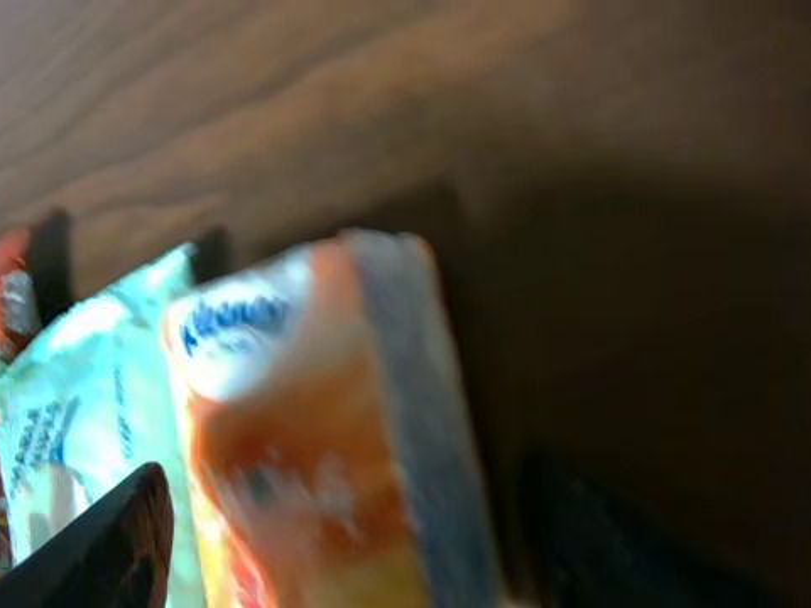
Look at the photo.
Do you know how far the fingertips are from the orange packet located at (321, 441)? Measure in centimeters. Around 1.4cm
